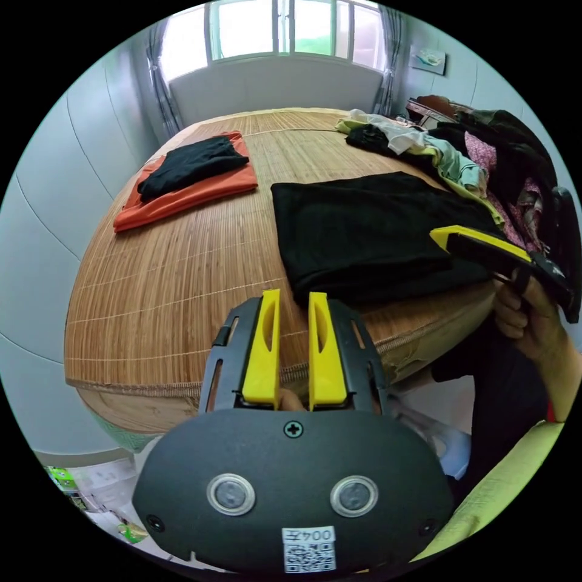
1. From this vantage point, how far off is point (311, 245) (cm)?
roughly 20.3 cm
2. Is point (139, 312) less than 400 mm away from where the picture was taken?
yes
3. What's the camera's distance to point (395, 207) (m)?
roughly 0.238 m
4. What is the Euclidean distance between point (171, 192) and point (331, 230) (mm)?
roughly 326 mm
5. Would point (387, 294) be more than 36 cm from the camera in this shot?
no
